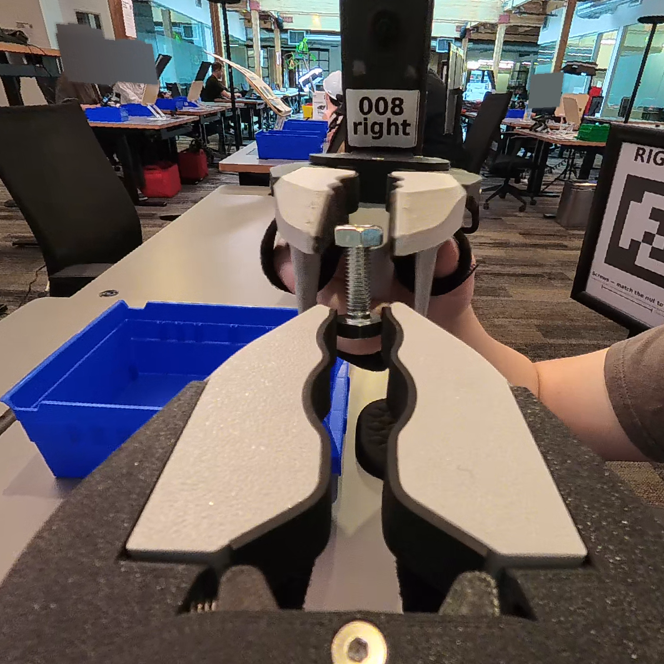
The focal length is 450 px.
<question>What's the range from the camera to the surface at column 148, row 444?</question>
<answer>It's about 8.2 cm away.</answer>
<question>Please determine how far apart the surface at column 417, row 189 and the surface at column 397, row 352 are.</question>
<answer>It's about 7.1 cm.</answer>
<question>What is the range offset of the surface at column 403, row 602 behind the surface at column 319, row 321?</question>
<answer>Just about 22.7 cm.</answer>
<question>Looking at this photo, is the surface at column 359, row 219 or the surface at column 98, row 559 farther from where the picture was taken?</question>
<answer>The surface at column 359, row 219, by depth.</answer>
<question>camera distance: the surface at column 417, row 189 less than the surface at column 397, row 352? Reply YES or NO.</question>
<answer>NO</answer>
